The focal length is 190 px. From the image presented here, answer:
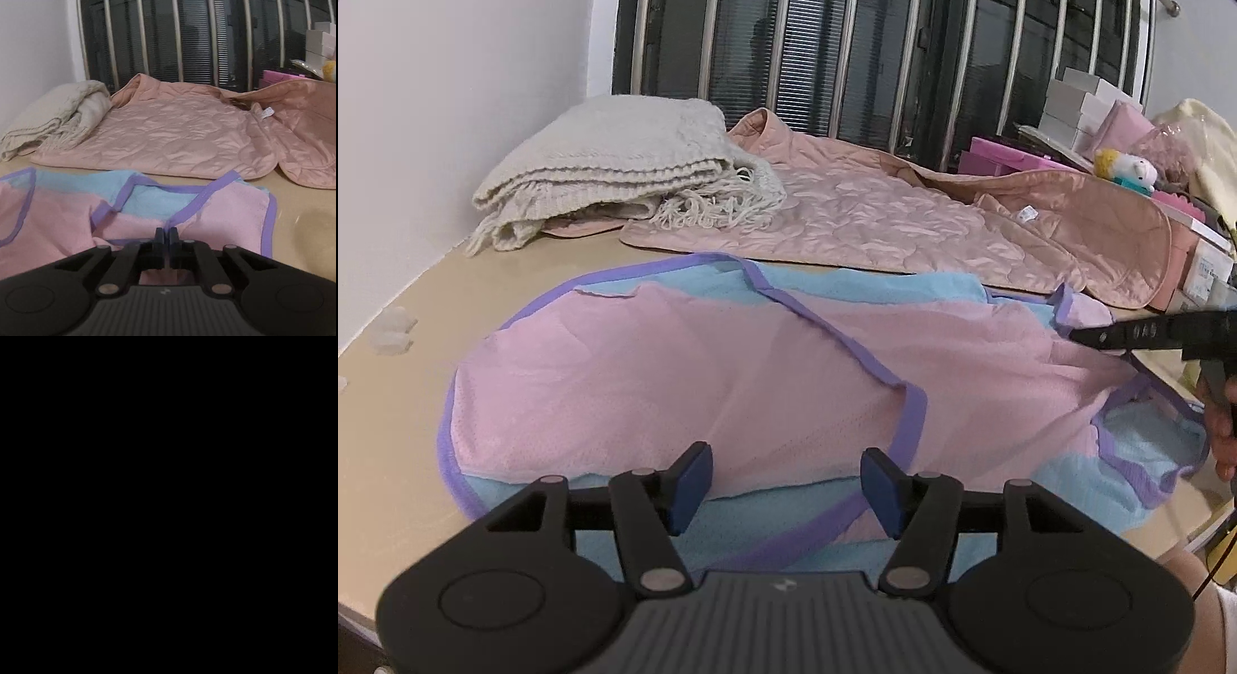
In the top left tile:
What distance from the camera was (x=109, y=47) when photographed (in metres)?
0.641

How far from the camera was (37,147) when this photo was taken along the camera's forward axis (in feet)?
1.366

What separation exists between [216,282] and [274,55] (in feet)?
2.626

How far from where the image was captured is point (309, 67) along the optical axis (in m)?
0.426

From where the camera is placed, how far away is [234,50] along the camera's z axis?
0.647m

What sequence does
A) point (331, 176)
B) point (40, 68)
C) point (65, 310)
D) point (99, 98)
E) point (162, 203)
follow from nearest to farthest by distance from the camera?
point (65, 310) < point (162, 203) < point (331, 176) < point (99, 98) < point (40, 68)

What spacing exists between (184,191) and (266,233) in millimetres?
92

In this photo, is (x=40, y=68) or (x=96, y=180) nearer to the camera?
(x=96, y=180)

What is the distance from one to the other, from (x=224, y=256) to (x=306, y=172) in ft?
0.768

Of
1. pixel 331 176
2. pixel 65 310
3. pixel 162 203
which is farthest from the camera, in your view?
pixel 331 176

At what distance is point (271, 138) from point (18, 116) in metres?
0.644

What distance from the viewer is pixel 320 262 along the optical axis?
119 mm

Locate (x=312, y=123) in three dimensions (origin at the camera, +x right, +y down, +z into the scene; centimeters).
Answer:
(30.2, -10.1, 31.6)

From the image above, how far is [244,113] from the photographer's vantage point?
1.523 ft

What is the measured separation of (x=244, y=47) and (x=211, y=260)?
776 mm

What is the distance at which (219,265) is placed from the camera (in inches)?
2.67

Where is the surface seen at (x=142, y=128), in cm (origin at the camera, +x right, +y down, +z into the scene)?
(-5.7, -8.8, 41.7)

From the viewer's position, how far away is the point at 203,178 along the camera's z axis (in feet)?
0.799

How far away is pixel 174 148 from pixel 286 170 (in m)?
0.179

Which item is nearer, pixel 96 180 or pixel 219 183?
pixel 219 183

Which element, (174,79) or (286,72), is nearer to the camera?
(286,72)

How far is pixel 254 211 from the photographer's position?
6.75 inches

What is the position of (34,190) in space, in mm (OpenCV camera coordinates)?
(-201, 29, 239)
